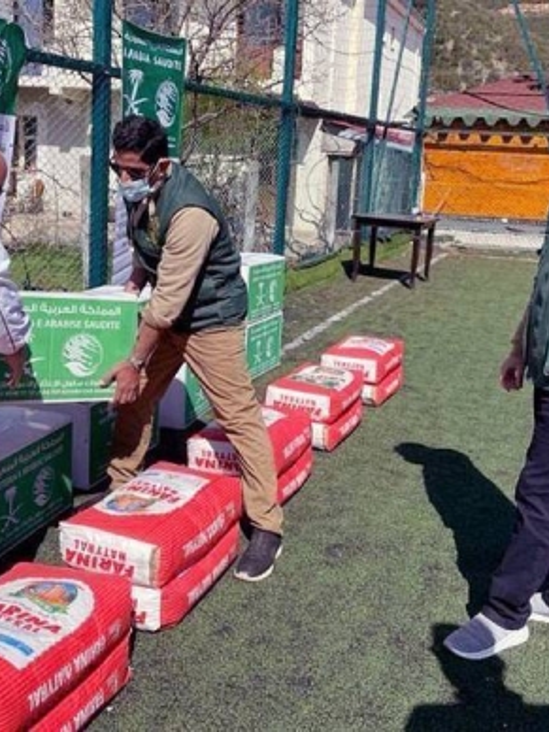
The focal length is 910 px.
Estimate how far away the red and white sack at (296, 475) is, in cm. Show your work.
Opposite edges: (311, 447), (281, 502)
Real size ≈ 32.0 cm
Apparent size = √((311 - 281)² + (502 - 447)²) = 63 px
Distance = focal length · real size / apparent size = 910 · 32.0 / 63 = 462.2 cm
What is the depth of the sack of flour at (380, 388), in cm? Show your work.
Opposite edges: (362, 399), (404, 378)
Real size ≈ 33.3 cm
Apparent size = √((404 - 362)² + (399 - 378)²) = 47 px
Distance = focal length · real size / apparent size = 910 · 33.3 / 47 = 644.7 cm
